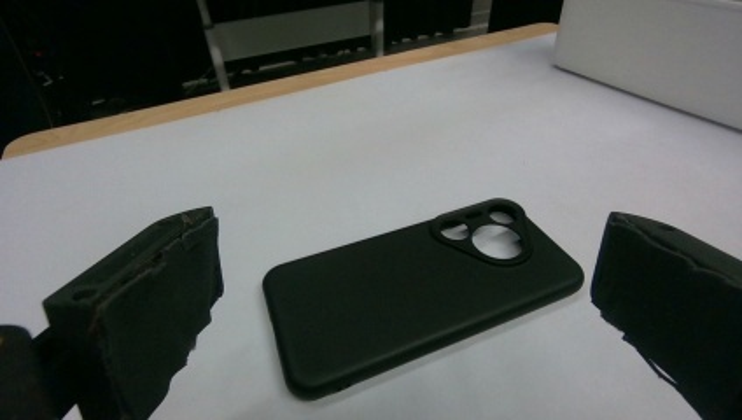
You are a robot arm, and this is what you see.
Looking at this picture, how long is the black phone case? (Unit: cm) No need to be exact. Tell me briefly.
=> Somewhere around 16 centimeters.
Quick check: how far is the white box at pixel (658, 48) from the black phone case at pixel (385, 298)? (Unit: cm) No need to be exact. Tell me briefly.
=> About 36 centimeters apart.
